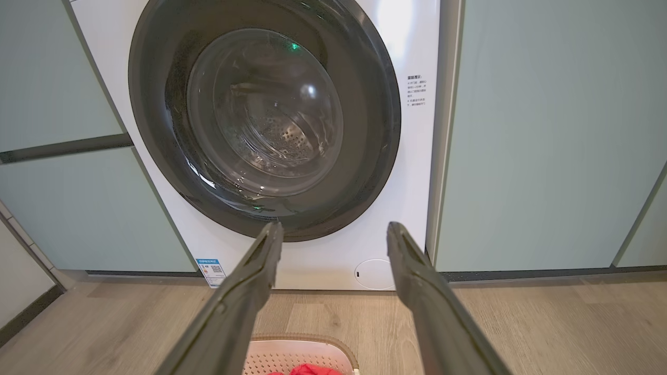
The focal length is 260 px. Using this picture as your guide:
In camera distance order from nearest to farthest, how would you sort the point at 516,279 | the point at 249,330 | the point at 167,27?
the point at 249,330, the point at 167,27, the point at 516,279

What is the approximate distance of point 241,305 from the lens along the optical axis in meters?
0.076

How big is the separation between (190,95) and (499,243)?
71.3 cm

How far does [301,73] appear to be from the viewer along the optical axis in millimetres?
444

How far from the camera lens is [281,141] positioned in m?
0.517

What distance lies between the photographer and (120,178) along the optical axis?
0.590m

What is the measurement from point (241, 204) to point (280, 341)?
27.9 centimetres

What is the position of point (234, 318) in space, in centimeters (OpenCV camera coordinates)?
(-2.8, 3.7, 7.1)

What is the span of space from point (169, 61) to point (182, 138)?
0.141m

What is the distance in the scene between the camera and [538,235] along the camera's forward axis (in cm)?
56.5

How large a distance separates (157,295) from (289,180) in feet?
2.062

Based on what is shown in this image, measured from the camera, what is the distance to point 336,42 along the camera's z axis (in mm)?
390

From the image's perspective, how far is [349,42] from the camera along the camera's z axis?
1.259 feet

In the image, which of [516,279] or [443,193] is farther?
[516,279]

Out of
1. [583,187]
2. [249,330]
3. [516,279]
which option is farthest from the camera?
[516,279]

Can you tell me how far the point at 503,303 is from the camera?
2.084 feet

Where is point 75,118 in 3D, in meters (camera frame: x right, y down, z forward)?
(-0.548, -0.148, 0.521)

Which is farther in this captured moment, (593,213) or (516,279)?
(516,279)

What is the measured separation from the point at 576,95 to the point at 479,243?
1.107 feet

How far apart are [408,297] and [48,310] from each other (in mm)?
1257

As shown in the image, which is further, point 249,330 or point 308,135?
point 308,135

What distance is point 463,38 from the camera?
0.400m

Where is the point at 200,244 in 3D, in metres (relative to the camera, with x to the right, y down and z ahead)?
(-0.343, 0.148, 0.658)
